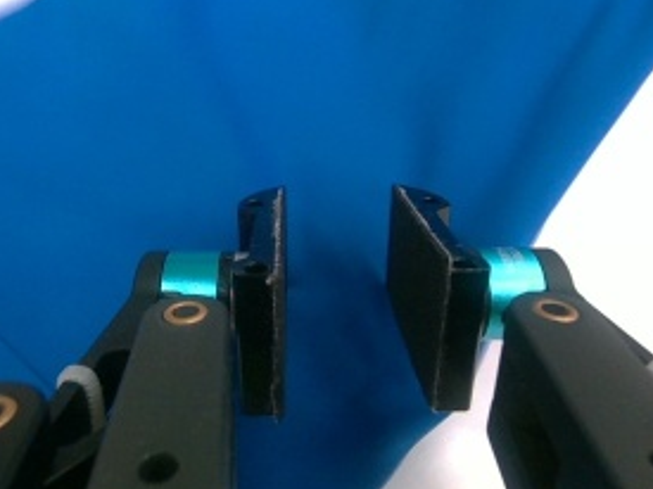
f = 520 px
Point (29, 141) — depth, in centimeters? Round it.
Depth: 16 cm.
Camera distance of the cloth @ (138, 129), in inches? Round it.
The camera is 6 in from the cloth @ (138, 129).
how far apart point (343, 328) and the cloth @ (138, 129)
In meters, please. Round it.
0.09 m or so.
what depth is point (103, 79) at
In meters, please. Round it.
About 0.16 m.
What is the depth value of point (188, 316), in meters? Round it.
I'd estimate 0.08 m.
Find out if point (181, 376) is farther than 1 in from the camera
Yes
